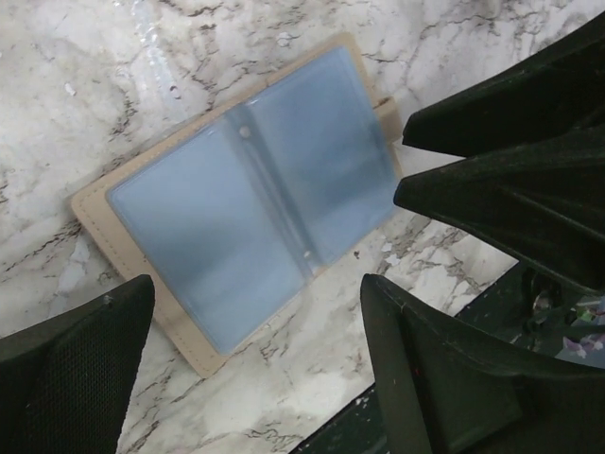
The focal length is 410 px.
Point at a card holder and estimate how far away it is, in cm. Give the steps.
Position in the image: (241, 205)
Opposite edges: (206, 115), (313, 276)
Apparent size = sqrt((313 - 206)^2 + (276 - 115)^2) = 193 px
Actual size ≈ 9.7 cm
Depth = focal length * actual size / apparent size = 410 * 9.7 / 193 = 20.6 cm
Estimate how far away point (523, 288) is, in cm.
35.1
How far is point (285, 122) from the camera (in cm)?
19.1
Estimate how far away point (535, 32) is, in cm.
30.3
